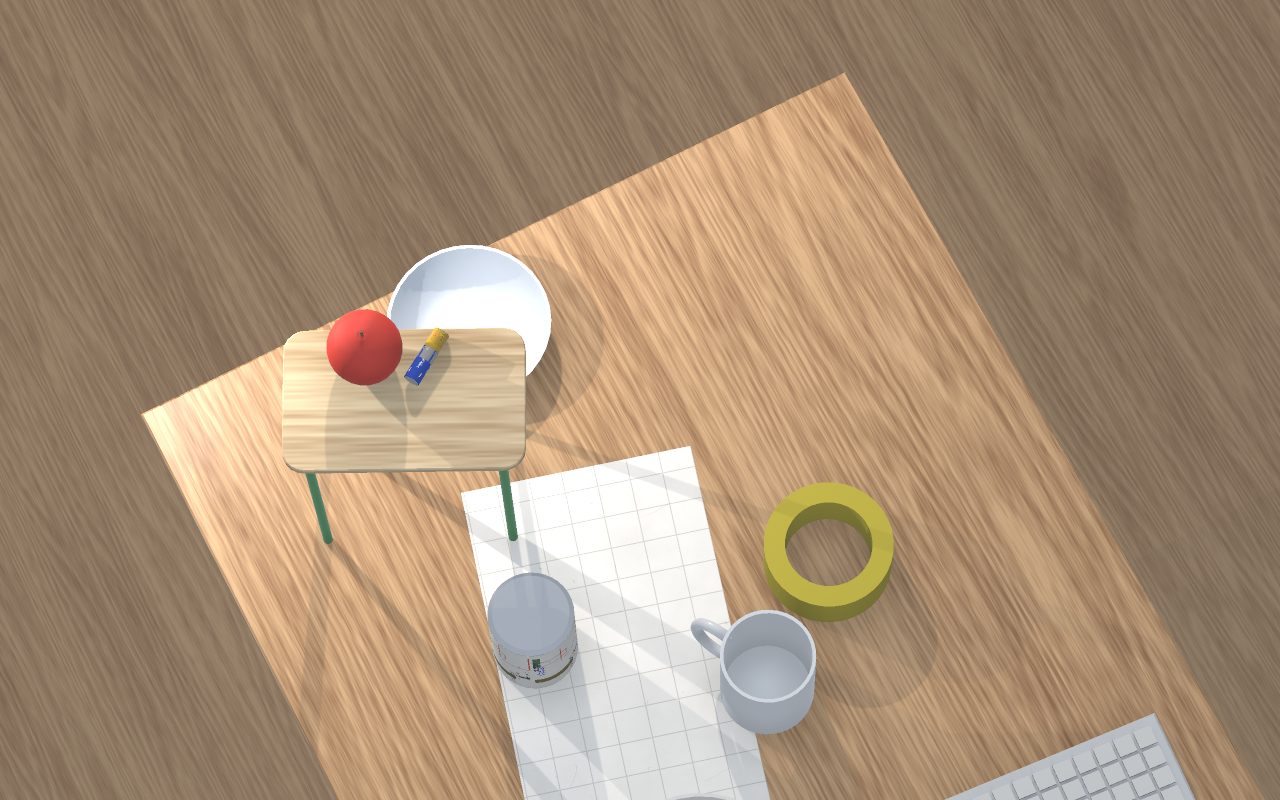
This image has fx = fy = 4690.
1. Give me the depth of the mug near (x=763, y=669).
Maybe 4.08m.
2. How far into the scene is the battery near (x=426, y=356), counting from the camera?
Maybe 3.92m.
3. Give me the depth of the can near (x=533, y=630).
The camera is 3.98m from the can near (x=533, y=630).
4. Camera distance of pixel (x=720, y=451)?
Looks like 4.15m.
5. Give me the range from the camera to pixel (x=769, y=683).
It's 4.07m away.
6. Give me the range from the camera to pixel (x=1141, y=791).
That's 4.02m.
